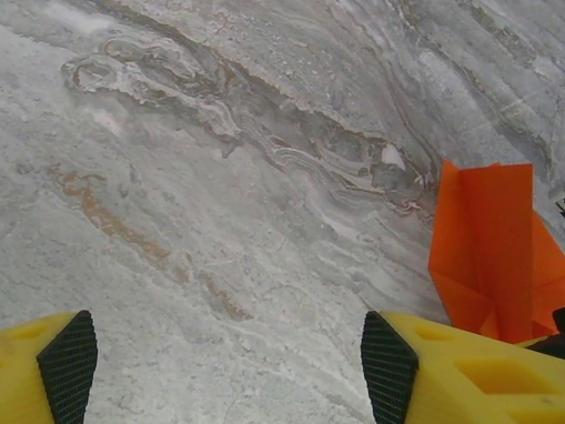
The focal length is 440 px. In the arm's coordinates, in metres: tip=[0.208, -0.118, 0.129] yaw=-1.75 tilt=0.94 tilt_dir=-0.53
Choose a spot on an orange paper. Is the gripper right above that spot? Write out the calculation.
Orange paper: pixel (502, 274)
Going straight down, the gripper lands at: (113, 350)
Error right in the image ~ 0.247 m
Error up in the image ~ 0.049 m
Image right, in the arm's axes = (cos(yaw), sin(yaw)) = (cos(-1.75), sin(-1.75)) = (-0.178, -0.984)
Image up, in the arm's axes = (-sin(yaw), cos(yaw)) = (0.984, -0.178)
Move = error right * image right + error up * image up = 0.247 * (-0.178, -0.984) + 0.049 * (0.984, -0.178) = (0.004, -0.252) m
Target = tip + move = (0.208, -0.118) + (0.004, -0.252) = (0.212, -0.370) m
Length of the move = sqrt(0.004**2 + (-0.252)**2) = 0.252 m
Lined up (within 0.02 m)? 0.252 >= 0.02, so no
